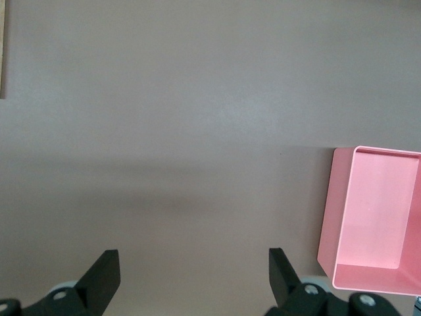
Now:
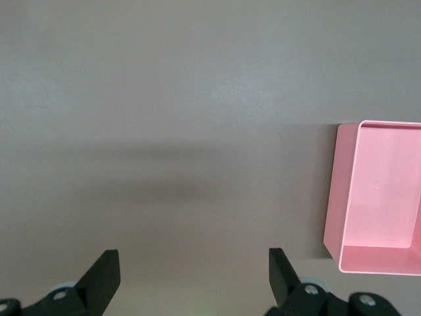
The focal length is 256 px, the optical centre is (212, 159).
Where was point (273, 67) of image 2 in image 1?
[277, 92]
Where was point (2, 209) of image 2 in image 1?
[7, 210]
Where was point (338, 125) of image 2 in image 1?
[334, 149]
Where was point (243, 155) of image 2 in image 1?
[245, 172]
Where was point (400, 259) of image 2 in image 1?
[389, 278]
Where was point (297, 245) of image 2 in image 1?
[292, 261]
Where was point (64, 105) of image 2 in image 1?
[79, 114]
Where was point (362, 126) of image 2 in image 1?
[357, 151]
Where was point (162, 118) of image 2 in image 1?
[172, 133]
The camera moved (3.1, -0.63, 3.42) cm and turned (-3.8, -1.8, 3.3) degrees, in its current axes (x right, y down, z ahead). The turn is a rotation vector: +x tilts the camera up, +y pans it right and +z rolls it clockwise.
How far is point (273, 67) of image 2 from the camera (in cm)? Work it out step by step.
Match in image 1: (277, 92)
Lens distortion: small
Without the rotation = (277, 92) rotated by (3.8, 1.8, -3.3) degrees = (282, 69)
Shift in x = 282 - 273 = 9 px, too small to triangulate
Estimated depth ≈ 56.3 cm
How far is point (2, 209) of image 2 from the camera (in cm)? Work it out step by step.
Match in image 1: (7, 210)
Lens distortion: small
Without the rotation = (7, 210) rotated by (3.8, 1.8, -3.3) degrees = (25, 203)
Shift in x = 25 - 2 = 23 px
Pixels from centre = 25 - 212 = -187 px
Depth = (focal length × move right - pixels from centre × move ahead) / shift = (256 × 3.1 - (-187) × 3.42) / 23 = (793.6 - (-639.54)) / 23 = 1433.14 / 23 = 62.3 cm
